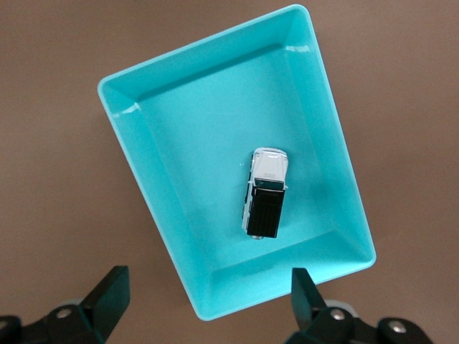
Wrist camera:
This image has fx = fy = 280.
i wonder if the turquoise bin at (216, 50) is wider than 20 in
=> no
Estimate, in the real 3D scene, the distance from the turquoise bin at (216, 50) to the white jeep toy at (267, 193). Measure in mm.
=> 192 mm
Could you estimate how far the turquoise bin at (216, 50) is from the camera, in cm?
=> 33 cm
